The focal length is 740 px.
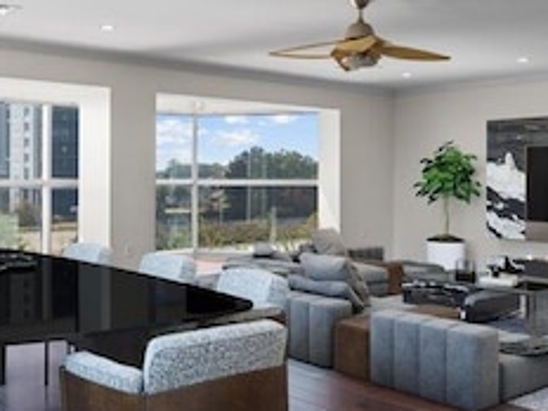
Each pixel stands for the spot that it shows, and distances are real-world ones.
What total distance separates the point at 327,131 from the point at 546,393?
6.25 meters

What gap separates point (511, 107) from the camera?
9.27 metres

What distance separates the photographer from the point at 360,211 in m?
10.3

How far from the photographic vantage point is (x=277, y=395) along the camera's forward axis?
2631 mm

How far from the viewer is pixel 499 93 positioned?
30.8 feet

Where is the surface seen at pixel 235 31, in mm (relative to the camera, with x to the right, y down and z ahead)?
(-332, -1530, 6421)

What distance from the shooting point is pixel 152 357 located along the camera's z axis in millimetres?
2330

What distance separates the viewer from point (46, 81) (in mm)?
7327

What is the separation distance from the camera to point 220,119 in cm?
990

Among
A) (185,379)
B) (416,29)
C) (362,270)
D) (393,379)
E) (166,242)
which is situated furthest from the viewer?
(166,242)

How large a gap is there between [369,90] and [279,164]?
1.65 m

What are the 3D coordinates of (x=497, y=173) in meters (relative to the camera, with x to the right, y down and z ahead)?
(2.89, -0.42, 9.36)

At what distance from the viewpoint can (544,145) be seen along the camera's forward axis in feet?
29.0

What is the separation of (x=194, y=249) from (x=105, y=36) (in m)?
3.71

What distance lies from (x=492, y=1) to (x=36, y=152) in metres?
5.53

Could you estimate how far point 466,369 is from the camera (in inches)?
162

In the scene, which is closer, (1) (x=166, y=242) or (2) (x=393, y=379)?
(2) (x=393, y=379)

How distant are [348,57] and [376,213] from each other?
598 cm

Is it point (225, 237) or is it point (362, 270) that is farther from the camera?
point (225, 237)

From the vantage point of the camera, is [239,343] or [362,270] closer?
[239,343]

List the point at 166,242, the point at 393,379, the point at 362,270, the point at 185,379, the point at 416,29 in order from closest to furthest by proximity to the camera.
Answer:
the point at 185,379
the point at 393,379
the point at 416,29
the point at 362,270
the point at 166,242

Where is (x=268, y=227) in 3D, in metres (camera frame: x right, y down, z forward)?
(-0.06, 0.30, 10.35)

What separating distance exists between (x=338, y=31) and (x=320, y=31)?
166 millimetres
